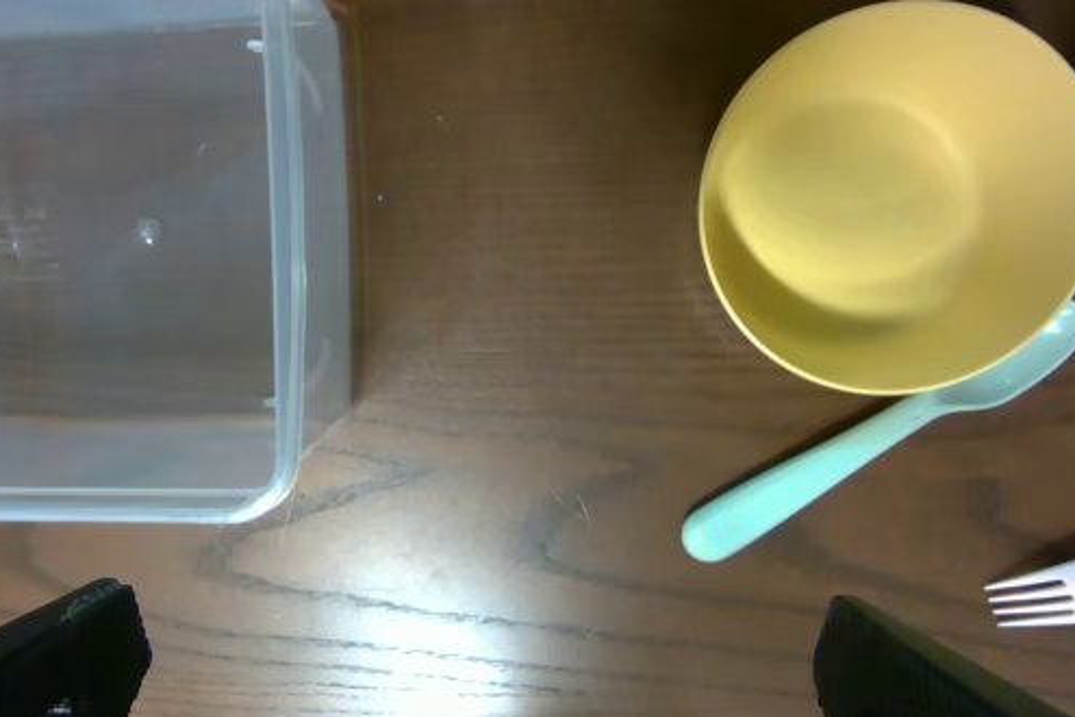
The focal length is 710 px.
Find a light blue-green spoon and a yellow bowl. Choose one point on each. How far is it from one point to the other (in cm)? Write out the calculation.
Light blue-green spoon: at (752, 509), depth ≈ 27.3 cm
Yellow bowl: at (902, 198), depth ≈ 25.6 cm
Offset in the image plane ≈ 12.6 cm
Depth offset = 27.3 - 25.6 = 1.7 cm
Distance = √(offset in the image plane² + depth offset²) = √(12.6² + 1.7²) = 12.7 cm
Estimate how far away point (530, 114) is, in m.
0.27
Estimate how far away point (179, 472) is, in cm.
30.3
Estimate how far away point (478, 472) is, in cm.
28.8
